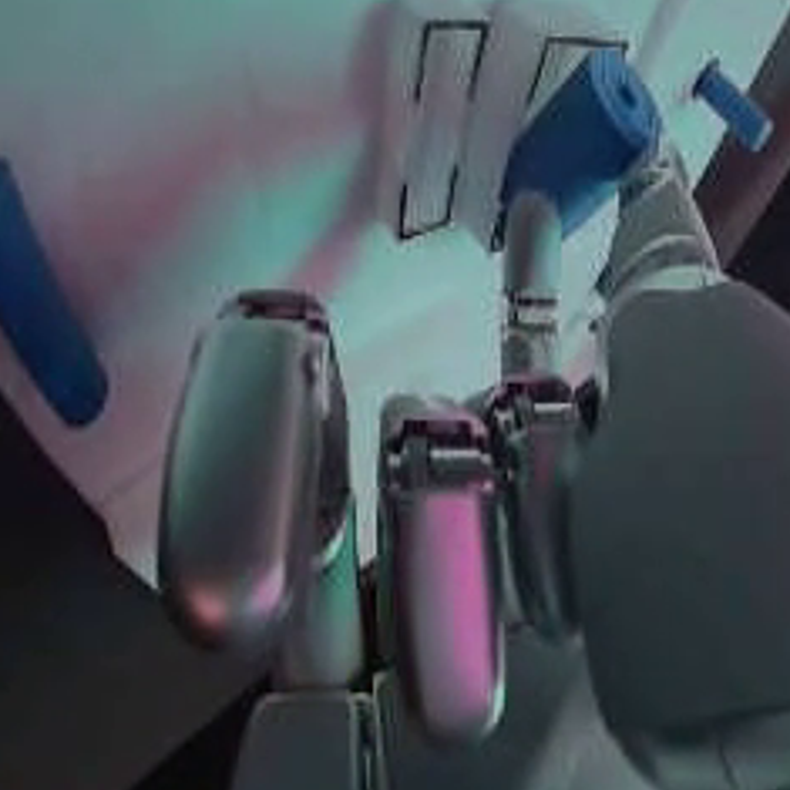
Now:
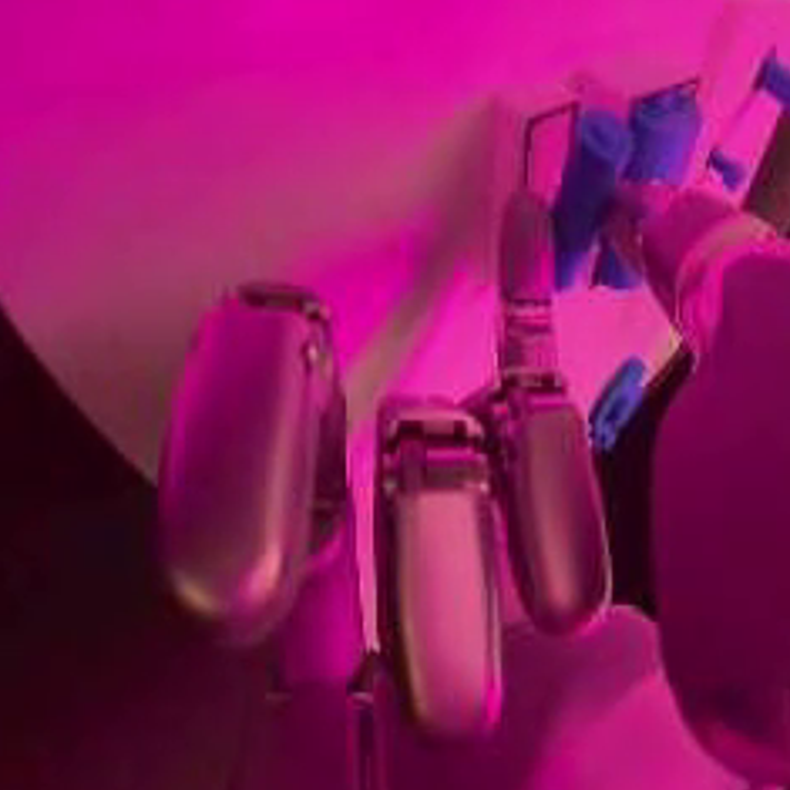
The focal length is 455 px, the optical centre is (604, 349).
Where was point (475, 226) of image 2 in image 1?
[366, 143]
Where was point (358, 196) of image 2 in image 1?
[235, 60]
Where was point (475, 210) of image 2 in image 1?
[368, 123]
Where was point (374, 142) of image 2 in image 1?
[262, 2]
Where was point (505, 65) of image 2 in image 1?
out of view
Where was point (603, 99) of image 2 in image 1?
[521, 28]
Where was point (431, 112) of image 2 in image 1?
out of view
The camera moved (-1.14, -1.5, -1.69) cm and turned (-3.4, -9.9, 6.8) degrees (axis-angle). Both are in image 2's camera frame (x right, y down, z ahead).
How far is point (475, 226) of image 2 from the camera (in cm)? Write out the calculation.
Same point in image 1: (366, 143)
Lens distortion: too large to triangulate
Depth ≈ 13.4 cm
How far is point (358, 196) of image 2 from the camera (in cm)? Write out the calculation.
Same point in image 1: (235, 60)
Lens distortion: too large to triangulate
Depth ≈ 9.5 cm
